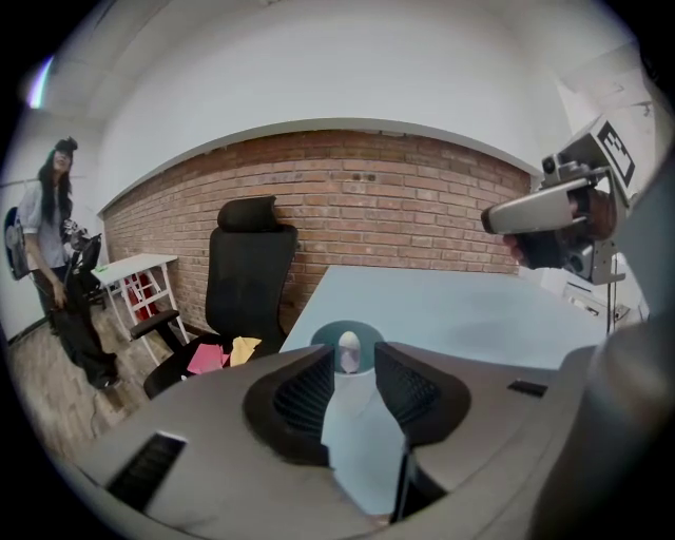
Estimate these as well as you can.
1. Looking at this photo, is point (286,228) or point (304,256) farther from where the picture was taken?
point (304,256)
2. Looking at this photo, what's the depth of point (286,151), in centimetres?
65
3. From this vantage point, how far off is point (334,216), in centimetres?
73
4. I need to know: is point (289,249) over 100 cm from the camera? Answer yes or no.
No.
